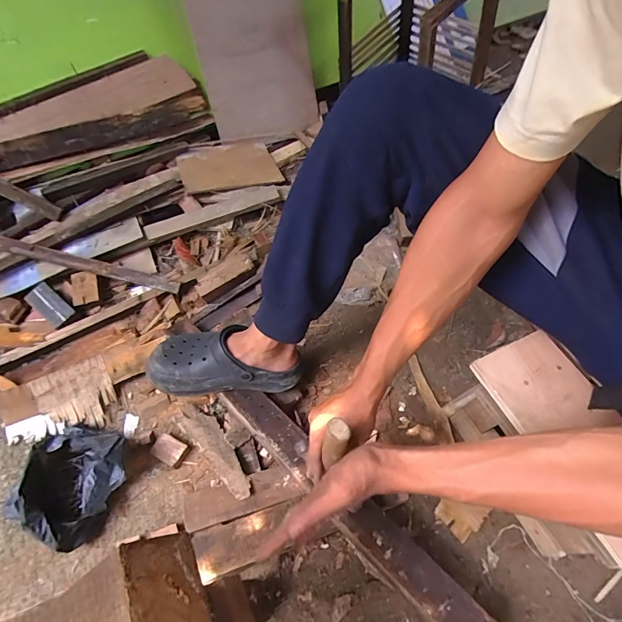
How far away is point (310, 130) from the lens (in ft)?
3.863

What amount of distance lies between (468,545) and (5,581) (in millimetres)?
733

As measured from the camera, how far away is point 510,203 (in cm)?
32.5

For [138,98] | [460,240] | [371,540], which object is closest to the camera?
[460,240]

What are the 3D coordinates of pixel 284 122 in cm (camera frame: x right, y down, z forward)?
(-8.9, -62.8, 126.4)

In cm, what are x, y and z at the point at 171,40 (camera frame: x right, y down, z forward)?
(-34.8, -67.3, 94.6)

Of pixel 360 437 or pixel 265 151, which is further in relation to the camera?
pixel 265 151

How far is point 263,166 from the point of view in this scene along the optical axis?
3.548 ft

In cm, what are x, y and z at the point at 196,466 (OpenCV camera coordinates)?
(-20.4, 27.7, 67.8)

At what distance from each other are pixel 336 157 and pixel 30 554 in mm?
768

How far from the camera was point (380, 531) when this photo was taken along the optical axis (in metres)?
0.541

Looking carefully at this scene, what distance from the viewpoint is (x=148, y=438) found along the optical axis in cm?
70.1

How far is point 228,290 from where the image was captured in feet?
2.840

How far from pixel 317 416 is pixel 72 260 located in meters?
0.697

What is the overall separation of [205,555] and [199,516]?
0.192ft

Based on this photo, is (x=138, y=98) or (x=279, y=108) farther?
(x=279, y=108)

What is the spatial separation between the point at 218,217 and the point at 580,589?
3.284 ft

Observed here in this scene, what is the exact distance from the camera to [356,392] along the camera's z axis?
474mm

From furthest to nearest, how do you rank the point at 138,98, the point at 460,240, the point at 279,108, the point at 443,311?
the point at 279,108 → the point at 138,98 → the point at 443,311 → the point at 460,240

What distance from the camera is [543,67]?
10.37 inches

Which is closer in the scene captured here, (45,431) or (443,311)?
(443,311)

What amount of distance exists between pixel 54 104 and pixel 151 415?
803 mm

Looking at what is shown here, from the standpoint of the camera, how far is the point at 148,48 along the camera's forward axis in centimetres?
96.6
